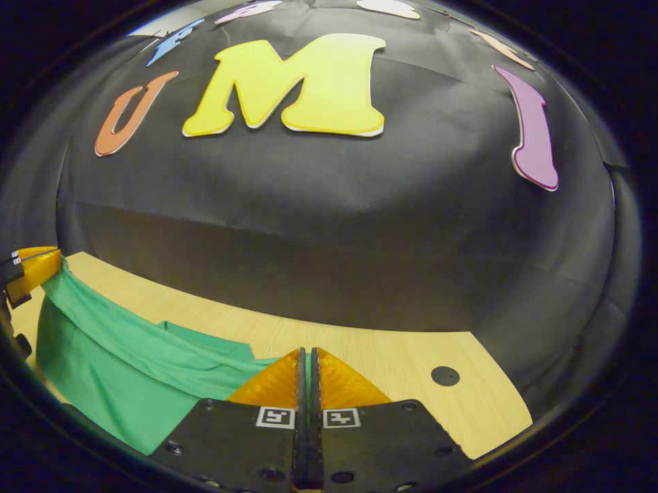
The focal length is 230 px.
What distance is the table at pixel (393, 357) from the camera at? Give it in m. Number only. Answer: 0.315
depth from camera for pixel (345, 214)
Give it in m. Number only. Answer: 0.294
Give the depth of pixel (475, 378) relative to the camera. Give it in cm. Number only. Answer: 24.1
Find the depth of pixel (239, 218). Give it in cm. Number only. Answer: 30.7
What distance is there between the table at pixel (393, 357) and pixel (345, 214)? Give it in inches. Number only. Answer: 10.7
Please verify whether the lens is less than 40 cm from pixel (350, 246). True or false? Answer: True
